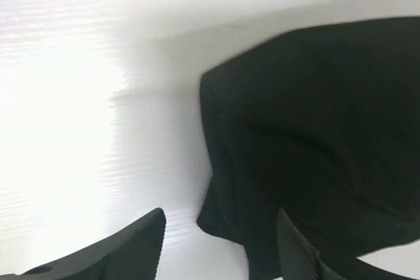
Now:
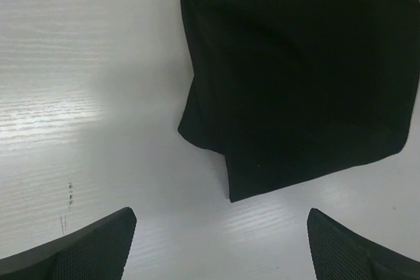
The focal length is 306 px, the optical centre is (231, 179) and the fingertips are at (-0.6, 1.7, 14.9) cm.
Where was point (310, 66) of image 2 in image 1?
[342, 161]
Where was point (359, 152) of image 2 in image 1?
[390, 235]
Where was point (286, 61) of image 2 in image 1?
[313, 159]
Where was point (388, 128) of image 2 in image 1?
out of view
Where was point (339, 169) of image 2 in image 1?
[368, 250]
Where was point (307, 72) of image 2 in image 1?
[337, 167]
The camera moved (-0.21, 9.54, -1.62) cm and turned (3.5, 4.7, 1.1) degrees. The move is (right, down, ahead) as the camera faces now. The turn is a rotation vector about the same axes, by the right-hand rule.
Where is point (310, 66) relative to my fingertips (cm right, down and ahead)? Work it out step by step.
Same point in image 1: (342, 161)
Lens distortion: small
With the camera's turn undone = (342, 161) rotated by (-3.5, -4.7, -1.1) degrees = (314, 178)
Parallax in y = 178 − 66 = 112 px
Pixels from centre = 178 − 179 = -1 px
Depth = (focal length × move down − pixels from centre × move ahead) / parallax = (306 × 9.54 − (-1) × (-1.62)) / 112 = (2919.24 − 1.62) / 112 = 2917.62 / 112 = 26.1 cm
Right of the camera = (x − centre x) × depth / focal length = (310 − 231) × 26.1 / 306 = 6.7 cm
Down from the camera = (y − centre y) × depth / focal length = (66 − 179) × 26.1 / 306 = -9.6 cm
Offset = (right, down, depth) − fingertips = (6.7, -9.6, 26.1) − (-0.6, 1.7, 14.9) = (7.3, -11.3, 11.2) cm
Between the fingers? no
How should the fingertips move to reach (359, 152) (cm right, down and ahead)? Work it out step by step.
Same point in image 1: (390, 235)
Lens distortion: small
With the camera's turn undone = (390, 235) rotated by (-3.5, -4.7, -1.1) degrees = (362, 249)
Parallax in y = 249 − 152 = 97 px
Pixels from centre = 249 − 179 = 70 px
Depth = (focal length × move down − pixels from centre × move ahead) / parallax = (306 × 9.54 − 70 × (-1.62)) / 97 = (2919.24 − (-113.4)) / 97 = 3032.64 / 97 = 31.3 cm
Right of the camera = (x − centre x) × depth / focal length = (359 − 231) × 31.3 / 306 = 13.1 cm
Down from the camera = (y − centre y) × depth / focal length = (152 − 179) × 31.3 / 306 = -2.8 cm
Offset = (right, down, depth) − fingertips = (13.1, -2.8, 31.3) − (-0.6, 1.7, 14.9) = (13.7, -4.5, 16.4) cm
Between the fingers? no
